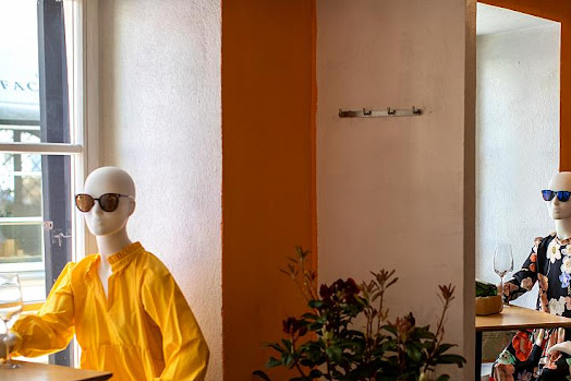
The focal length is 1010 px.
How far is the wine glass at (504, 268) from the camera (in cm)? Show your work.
Edges: (504, 243), (504, 301)
Real size: about 24.9 cm
Apparent size = 301 - 243 = 58 px
Depth = focal length * real size / apparent size = 1010 * 24.9 / 58 = 433.6 cm
